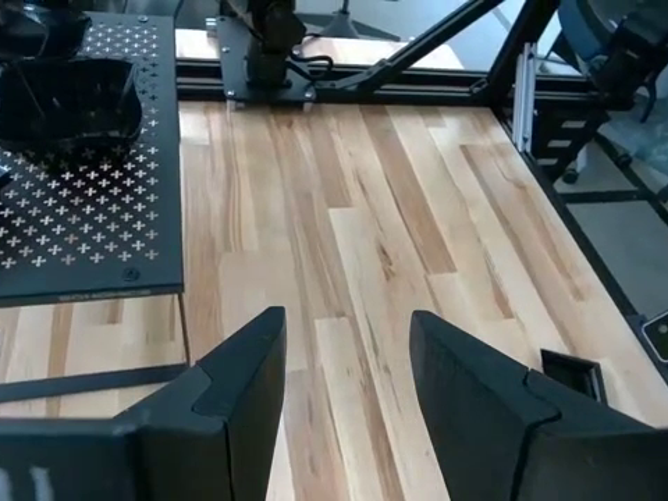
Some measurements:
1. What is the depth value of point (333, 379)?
41.2 centimeters.
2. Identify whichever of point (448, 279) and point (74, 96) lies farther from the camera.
Point (448, 279).
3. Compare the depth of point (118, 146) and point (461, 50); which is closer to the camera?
Point (118, 146).
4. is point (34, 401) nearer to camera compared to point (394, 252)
Yes.
